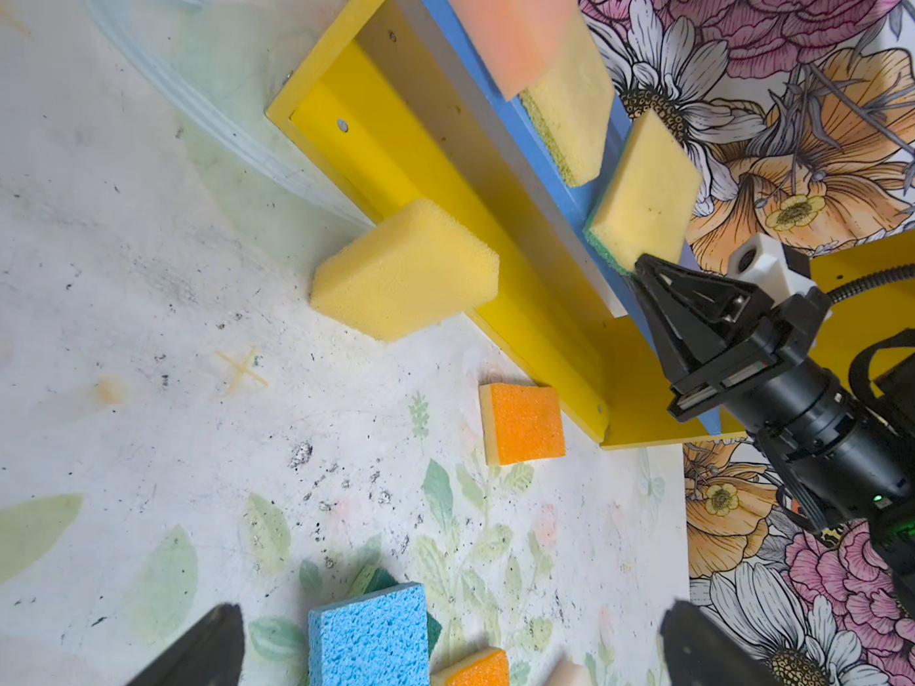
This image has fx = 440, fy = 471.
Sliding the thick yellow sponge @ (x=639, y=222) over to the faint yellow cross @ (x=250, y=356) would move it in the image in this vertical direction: down.
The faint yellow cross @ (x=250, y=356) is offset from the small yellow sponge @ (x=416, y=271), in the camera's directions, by 0.099 m left, 0.044 m down and 0.013 m forward.
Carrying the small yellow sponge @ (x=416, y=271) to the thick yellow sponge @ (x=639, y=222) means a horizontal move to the right in the frame.
